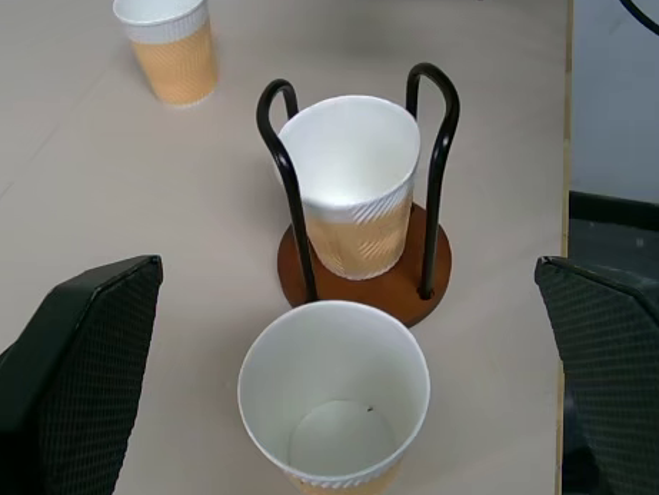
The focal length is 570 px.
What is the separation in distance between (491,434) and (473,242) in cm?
11.8

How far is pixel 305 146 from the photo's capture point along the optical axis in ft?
0.93

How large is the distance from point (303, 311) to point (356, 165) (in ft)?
0.27

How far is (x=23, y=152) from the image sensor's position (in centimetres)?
44.3

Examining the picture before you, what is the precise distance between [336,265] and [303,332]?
0.08m

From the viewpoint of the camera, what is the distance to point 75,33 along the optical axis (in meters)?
0.54

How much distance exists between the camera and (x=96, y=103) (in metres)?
0.47

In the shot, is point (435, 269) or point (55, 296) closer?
point (55, 296)

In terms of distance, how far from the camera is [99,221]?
39.3cm

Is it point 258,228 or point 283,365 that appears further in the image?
point 258,228

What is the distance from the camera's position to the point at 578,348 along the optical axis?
0.09m

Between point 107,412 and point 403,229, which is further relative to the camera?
point 403,229

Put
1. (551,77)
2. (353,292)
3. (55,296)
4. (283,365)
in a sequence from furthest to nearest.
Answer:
(551,77)
(353,292)
(283,365)
(55,296)

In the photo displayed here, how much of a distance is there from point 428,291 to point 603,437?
23.6 cm

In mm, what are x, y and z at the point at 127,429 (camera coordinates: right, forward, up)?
(-31, 84, -28)

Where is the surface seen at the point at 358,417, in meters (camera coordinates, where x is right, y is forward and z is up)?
(0.014, 0.298, -0.088)

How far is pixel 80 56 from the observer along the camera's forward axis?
51.4 cm

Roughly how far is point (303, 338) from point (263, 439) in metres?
0.05

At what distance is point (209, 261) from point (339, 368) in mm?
132

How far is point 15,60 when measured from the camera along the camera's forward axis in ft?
1.71

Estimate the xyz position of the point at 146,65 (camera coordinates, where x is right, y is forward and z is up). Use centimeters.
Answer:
(-14.2, 42.5, 14.2)

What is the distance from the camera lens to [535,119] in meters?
0.42

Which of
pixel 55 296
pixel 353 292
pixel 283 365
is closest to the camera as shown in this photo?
pixel 55 296
